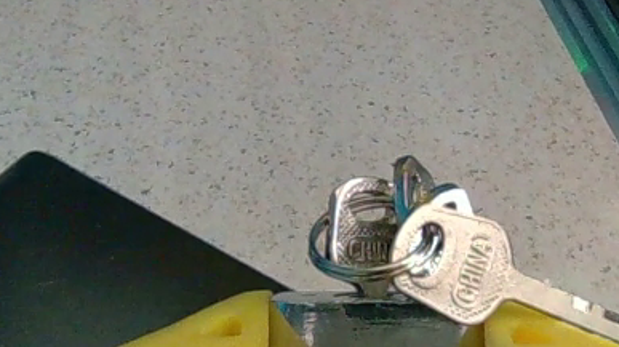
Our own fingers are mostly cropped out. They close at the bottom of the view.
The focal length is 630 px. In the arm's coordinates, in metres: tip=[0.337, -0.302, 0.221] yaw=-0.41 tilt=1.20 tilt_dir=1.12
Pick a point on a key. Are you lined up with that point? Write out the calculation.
Key: pixel (471, 277)
Going straight down, the gripper lands at: (377, 338)
Gap right in the picture: about 0.010 m
Gap up in the picture: about 0.002 m
Picture right, in the arm's axes = (cos(yaw), sin(yaw)) = (cos(-0.41), sin(-0.41)) = (0.917, -0.399)
Picture up, in the arm's axes = (-sin(yaw), cos(yaw)) = (0.399, 0.917)
Move = gap right * picture right + gap up * picture up = 0.010 * (0.917, -0.399) + 0.002 * (0.399, 0.917) = (0.010, -0.002) m
New position = tip + move = (0.337, -0.302) + (0.010, -0.002) = (0.347, -0.304) m
Distance to move = sqrt(0.010^2 + (-0.002)^2) = 0.010 m
Lined up (within 0.02 m)? 0.010 < 0.02, so yes
